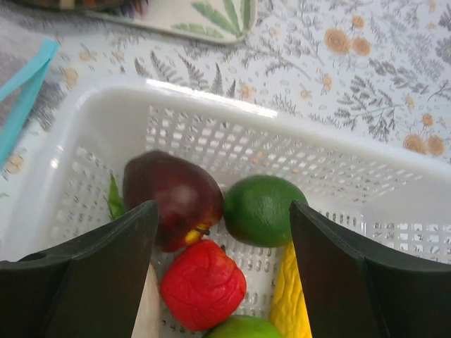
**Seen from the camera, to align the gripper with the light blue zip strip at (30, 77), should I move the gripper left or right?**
left

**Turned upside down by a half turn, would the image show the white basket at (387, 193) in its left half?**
yes

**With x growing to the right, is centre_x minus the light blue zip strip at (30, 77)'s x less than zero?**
no

